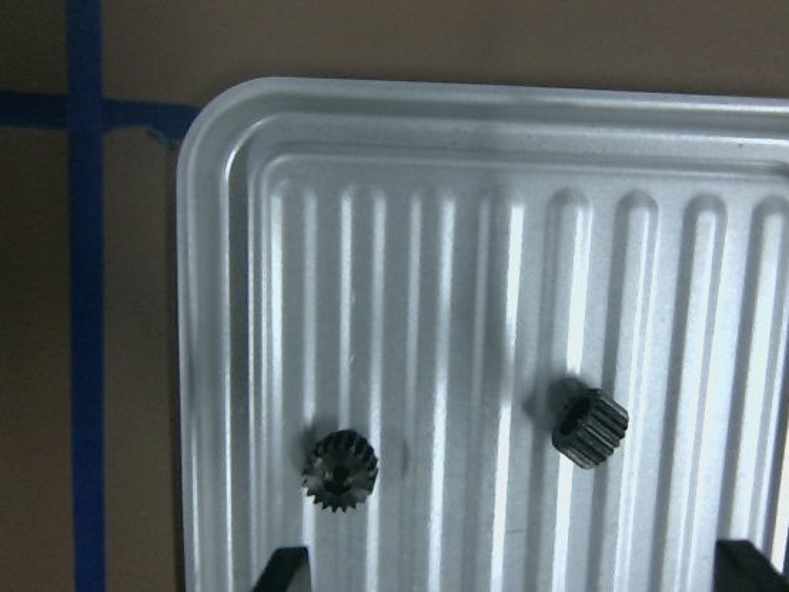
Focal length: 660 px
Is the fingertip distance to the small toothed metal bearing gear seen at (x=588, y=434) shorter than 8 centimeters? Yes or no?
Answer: Yes.
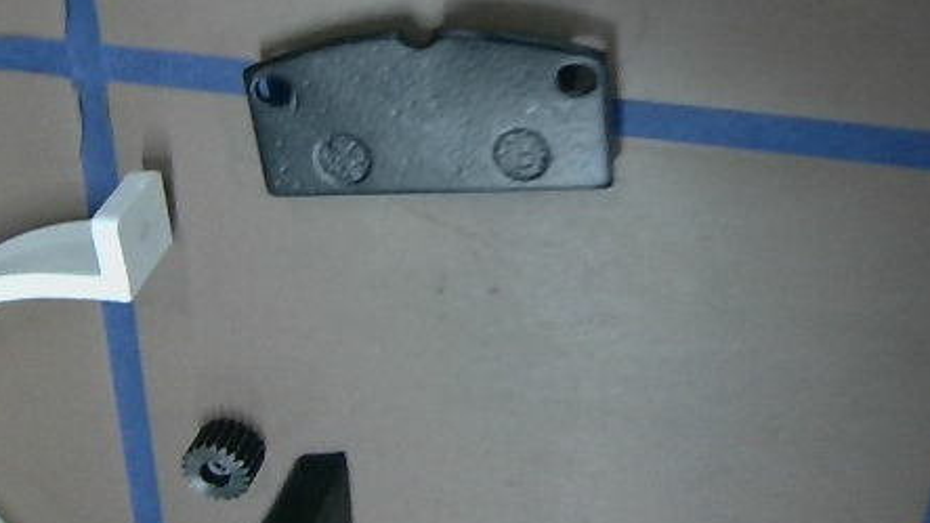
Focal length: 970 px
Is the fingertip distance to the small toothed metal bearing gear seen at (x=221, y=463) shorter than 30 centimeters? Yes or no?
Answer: Yes.
